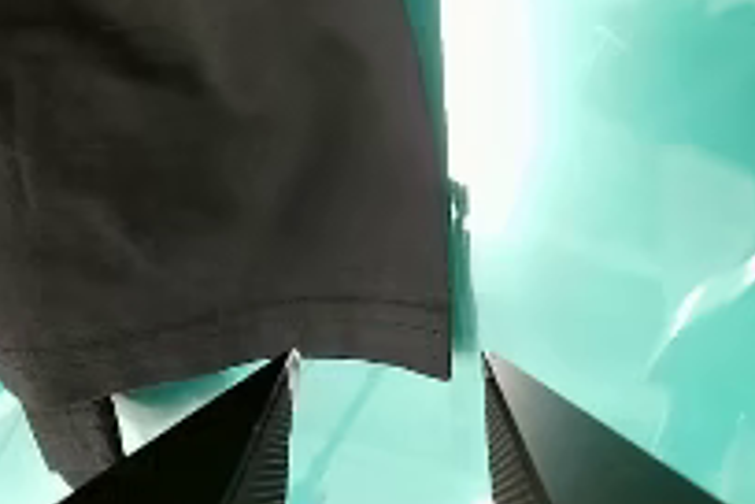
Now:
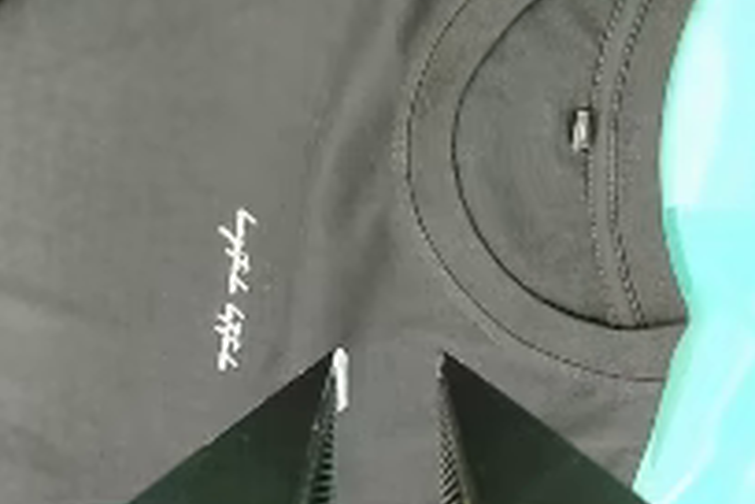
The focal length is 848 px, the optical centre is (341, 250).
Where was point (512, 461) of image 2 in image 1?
on the gripper
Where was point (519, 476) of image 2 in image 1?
on the gripper
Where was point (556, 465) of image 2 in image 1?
on the gripper
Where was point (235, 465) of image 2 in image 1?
on the gripper
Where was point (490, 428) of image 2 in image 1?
on the gripper
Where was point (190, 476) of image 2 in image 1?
on the gripper
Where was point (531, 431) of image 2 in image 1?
on the gripper
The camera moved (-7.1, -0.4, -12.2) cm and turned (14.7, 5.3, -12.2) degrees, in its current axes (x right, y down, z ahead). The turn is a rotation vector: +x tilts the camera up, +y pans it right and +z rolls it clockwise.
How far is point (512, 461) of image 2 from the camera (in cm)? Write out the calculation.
Same point in image 1: it moves with the camera, so can't triangulate
Estimated depth ≈ 11.5 cm
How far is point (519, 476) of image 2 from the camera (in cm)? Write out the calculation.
Same point in image 1: it moves with the camera, so can't triangulate
Estimated depth ≈ 11.1 cm
